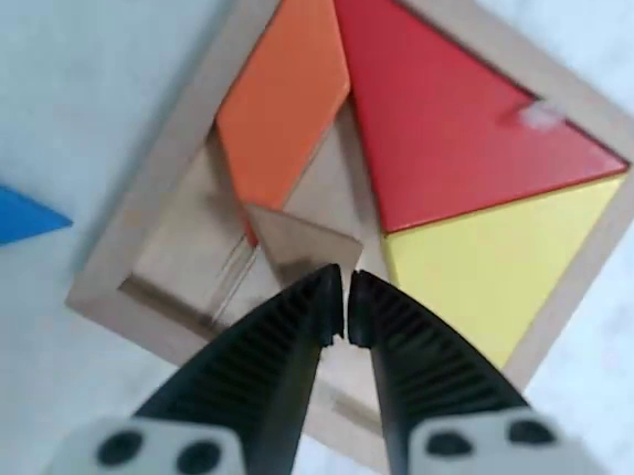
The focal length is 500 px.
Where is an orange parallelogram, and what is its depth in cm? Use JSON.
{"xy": [286, 87], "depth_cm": 12.0}
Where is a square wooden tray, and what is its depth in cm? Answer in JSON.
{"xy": [167, 165], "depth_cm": 12.2}
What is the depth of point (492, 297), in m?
0.135
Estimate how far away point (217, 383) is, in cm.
8.7
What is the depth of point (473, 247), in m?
0.132
